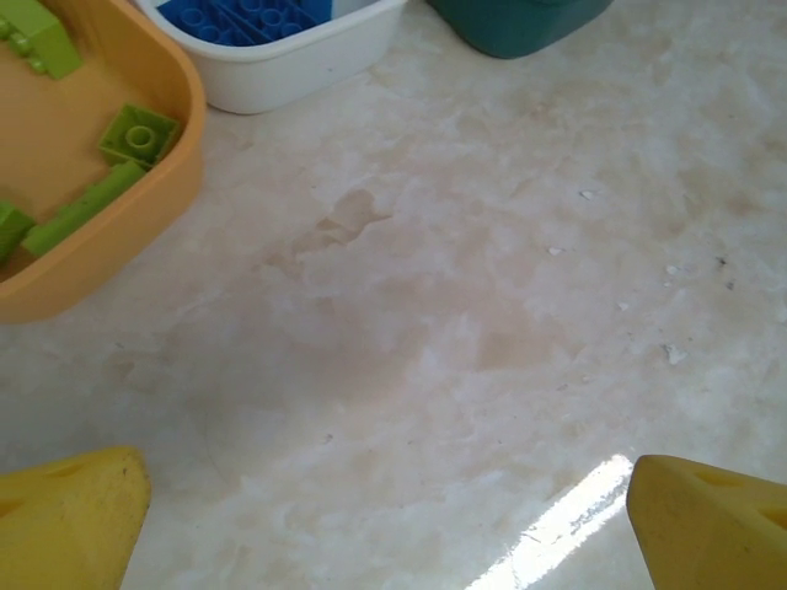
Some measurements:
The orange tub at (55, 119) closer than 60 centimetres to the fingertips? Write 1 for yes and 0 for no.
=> 1
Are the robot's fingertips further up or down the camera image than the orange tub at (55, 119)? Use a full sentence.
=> The robot's fingertips are further down in the camera image.
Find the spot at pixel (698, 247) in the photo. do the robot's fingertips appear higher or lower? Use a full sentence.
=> In the photo, the robot's fingertips appear lower than the spot at pixel (698, 247).
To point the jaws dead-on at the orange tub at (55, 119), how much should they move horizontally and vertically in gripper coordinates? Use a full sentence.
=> In the gripper frame, pointing the fingers straight at the orange tub at (55, 119) calls for a shift of 19.0 centimetres to the left and 4.4 centimetres up.
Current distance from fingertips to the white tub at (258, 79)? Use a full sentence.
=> Distance from the claw tips to the white tub at (258, 79) is estimated at 22.4 centimetres.
